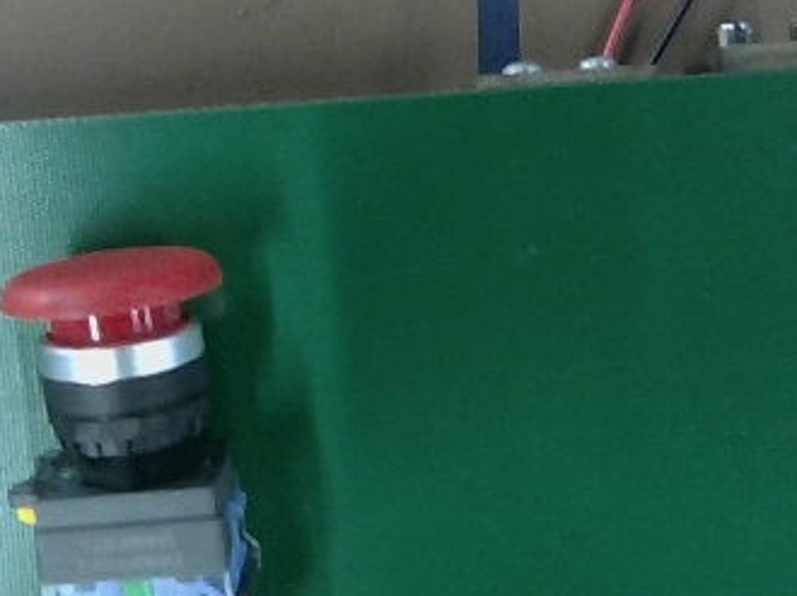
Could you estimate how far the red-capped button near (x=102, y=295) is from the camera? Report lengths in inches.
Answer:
7.9 in.
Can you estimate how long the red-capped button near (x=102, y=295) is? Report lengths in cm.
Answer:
4.0 cm.
